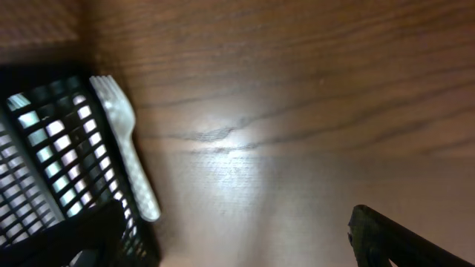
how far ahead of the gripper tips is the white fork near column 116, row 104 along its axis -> 12.6cm
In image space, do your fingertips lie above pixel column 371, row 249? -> Yes
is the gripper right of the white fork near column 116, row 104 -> Yes
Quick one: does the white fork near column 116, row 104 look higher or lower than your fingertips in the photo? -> Higher
